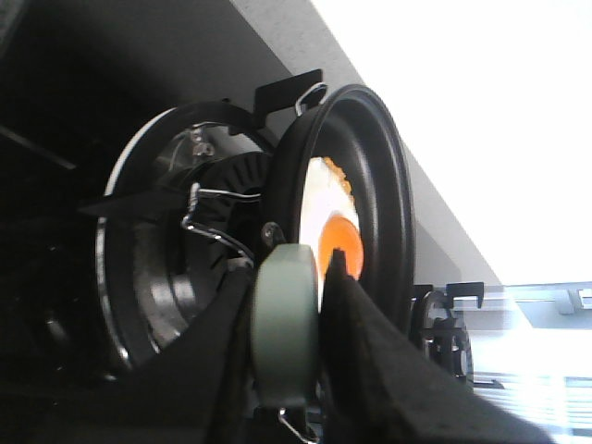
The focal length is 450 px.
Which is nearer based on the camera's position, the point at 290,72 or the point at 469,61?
the point at 290,72

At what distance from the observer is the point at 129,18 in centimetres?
24.7

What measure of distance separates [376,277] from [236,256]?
0.378ft

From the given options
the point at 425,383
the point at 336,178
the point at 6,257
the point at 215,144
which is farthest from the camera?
the point at 336,178

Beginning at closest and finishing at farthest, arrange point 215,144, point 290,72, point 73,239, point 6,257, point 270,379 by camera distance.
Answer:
point 270,379, point 6,257, point 73,239, point 215,144, point 290,72

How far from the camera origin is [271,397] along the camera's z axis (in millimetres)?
97

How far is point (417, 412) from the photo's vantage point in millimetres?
61

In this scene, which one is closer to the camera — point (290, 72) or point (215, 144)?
point (215, 144)

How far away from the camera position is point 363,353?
3.13 inches

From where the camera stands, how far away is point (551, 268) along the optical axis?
40.33 inches

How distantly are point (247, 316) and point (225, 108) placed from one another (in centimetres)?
19.4

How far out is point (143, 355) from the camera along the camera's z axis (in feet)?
0.69

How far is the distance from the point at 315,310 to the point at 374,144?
220 mm

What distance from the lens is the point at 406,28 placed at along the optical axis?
1.468ft

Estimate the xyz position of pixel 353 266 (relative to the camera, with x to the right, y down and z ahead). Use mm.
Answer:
(37, 43, 298)

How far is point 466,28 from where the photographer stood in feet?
1.44

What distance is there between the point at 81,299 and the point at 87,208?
4.6cm

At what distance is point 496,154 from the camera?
632mm

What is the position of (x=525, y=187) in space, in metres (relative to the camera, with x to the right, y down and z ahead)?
(0.354, -0.022, 0.706)

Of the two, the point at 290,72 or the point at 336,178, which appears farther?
the point at 290,72

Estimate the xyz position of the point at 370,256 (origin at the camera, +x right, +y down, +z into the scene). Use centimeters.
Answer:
(5.0, 3.8, 31.0)

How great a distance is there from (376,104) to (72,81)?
6.70 inches
